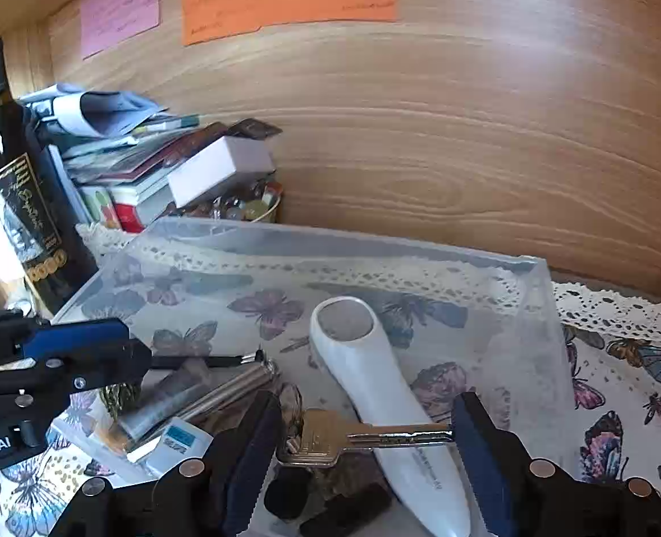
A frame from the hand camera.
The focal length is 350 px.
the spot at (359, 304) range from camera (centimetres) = 19.7
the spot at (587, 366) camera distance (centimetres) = 18.3
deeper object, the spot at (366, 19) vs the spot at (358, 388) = spot at (366, 19)
